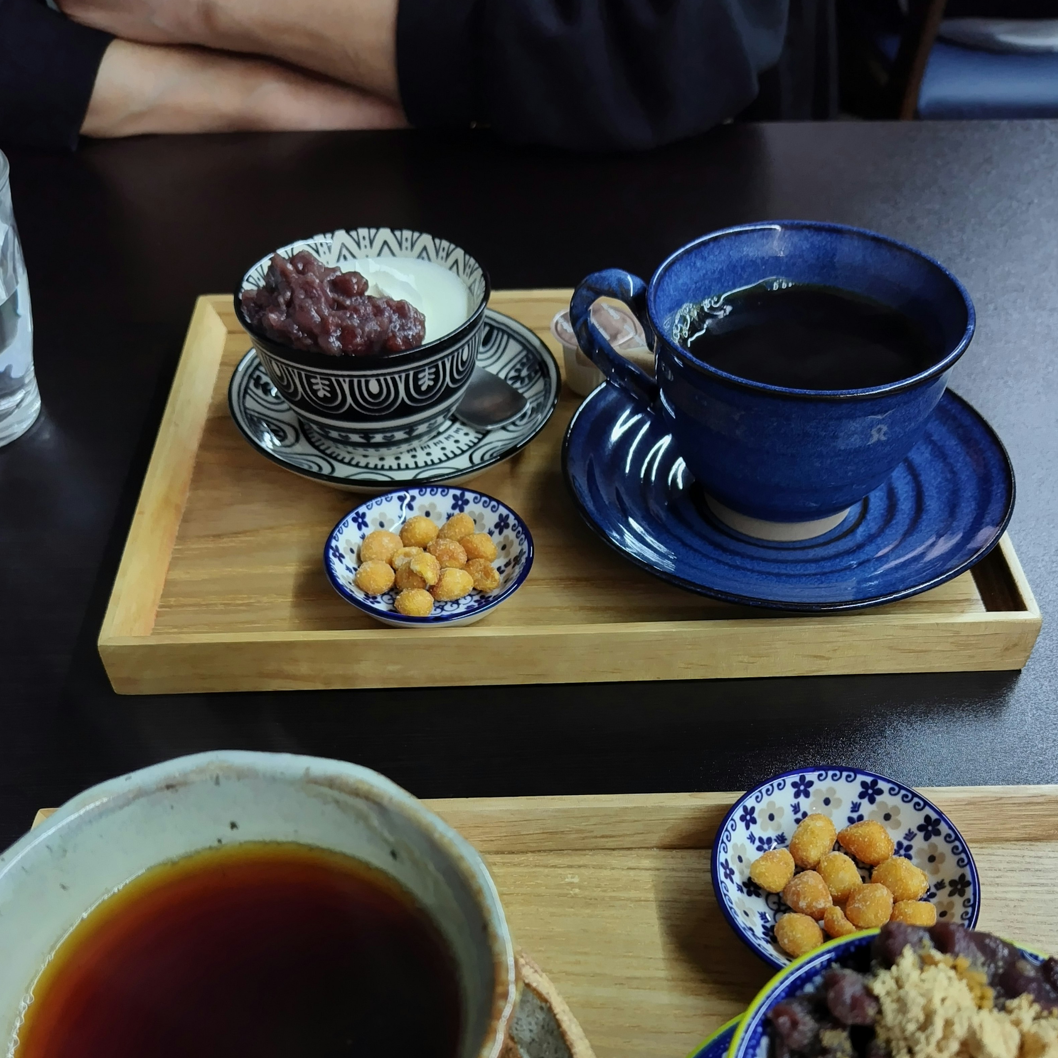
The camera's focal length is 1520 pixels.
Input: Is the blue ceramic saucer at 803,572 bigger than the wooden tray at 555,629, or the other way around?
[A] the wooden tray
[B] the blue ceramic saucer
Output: [A] the wooden tray
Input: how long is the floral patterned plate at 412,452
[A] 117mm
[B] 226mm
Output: [A] 117mm
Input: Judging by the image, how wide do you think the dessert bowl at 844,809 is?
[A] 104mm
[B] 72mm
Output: [B] 72mm
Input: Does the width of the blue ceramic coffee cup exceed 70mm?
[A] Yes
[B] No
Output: [A] Yes
